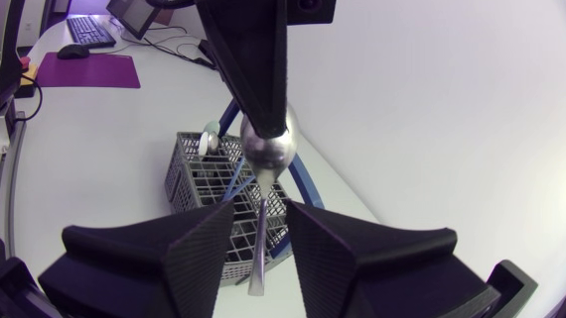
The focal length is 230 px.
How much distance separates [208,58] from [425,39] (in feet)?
3.154

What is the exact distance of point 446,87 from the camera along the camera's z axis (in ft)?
1.737

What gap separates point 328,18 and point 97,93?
57.1cm

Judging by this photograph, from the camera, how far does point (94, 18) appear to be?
663 millimetres

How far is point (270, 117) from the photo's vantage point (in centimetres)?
9.3

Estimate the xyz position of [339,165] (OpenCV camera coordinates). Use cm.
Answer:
(20.4, 2.6, 80.3)

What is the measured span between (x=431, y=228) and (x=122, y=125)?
0.914 meters

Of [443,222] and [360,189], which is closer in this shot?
[443,222]

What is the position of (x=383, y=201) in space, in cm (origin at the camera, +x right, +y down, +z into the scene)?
(34.2, 14.7, 70.4)

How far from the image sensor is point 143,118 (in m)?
0.460

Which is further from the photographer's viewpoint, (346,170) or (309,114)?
(309,114)

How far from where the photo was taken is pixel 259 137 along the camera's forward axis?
0.321 ft

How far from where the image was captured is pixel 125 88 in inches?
19.53

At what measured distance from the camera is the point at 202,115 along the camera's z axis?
1.995ft

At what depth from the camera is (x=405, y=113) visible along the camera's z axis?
2.072ft

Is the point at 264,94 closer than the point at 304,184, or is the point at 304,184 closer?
the point at 264,94

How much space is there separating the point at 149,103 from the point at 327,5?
53.2cm

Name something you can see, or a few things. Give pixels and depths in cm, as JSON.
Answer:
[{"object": "shiny metal spoon", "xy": [270, 156], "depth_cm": 10.0}]
